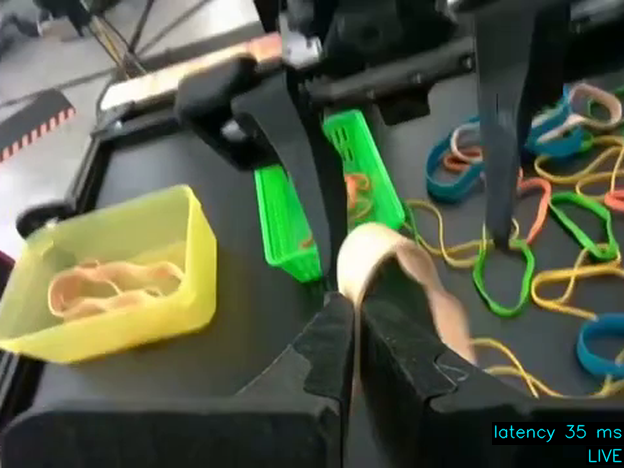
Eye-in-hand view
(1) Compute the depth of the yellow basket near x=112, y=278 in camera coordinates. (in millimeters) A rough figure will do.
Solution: The camera is 417 mm from the yellow basket near x=112, y=278.
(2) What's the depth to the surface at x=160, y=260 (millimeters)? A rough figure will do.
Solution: It's roughly 439 mm from the lens.
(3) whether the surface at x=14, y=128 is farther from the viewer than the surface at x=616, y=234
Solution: yes
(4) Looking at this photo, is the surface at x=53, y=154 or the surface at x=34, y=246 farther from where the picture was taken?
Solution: Probably the surface at x=53, y=154.
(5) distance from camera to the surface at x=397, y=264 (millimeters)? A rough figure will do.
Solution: Roughly 109 mm from the viewpoint.
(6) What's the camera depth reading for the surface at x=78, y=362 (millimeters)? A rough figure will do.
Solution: I'd say 397 mm.
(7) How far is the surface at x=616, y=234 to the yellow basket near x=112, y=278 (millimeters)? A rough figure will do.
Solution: About 448 mm, straight-line.
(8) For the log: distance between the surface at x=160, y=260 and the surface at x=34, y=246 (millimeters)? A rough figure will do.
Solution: Just about 124 mm.
